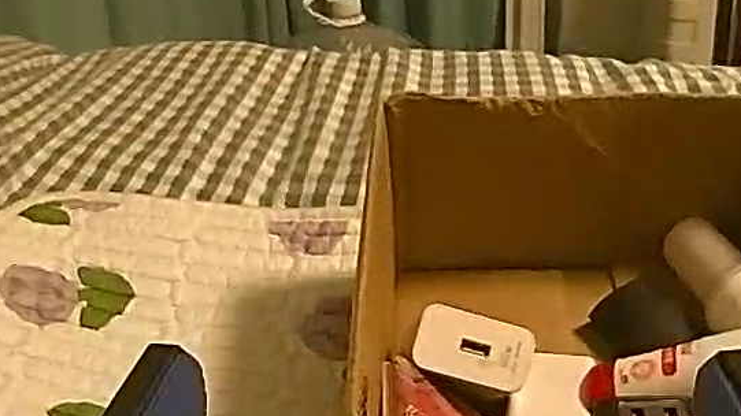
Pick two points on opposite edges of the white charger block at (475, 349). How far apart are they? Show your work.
Physical span ≈ 4.9 cm
Opposite edges: (416, 332), (528, 365)
Apparent span = √((528 - 416)² + (365 - 332)²) = 117 px
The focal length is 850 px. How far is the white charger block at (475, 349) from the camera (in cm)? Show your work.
Distance = focal length × physical span / apparent span = 850 × 4.9 / 117 = 35.6 cm
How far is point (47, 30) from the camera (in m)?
1.412
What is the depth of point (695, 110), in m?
0.403
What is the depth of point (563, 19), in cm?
234.6
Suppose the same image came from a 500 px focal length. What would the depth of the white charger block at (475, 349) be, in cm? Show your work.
Distance = focal length × physical span / apparent span = 500 × 4.9 / 117 = 20.9 cm
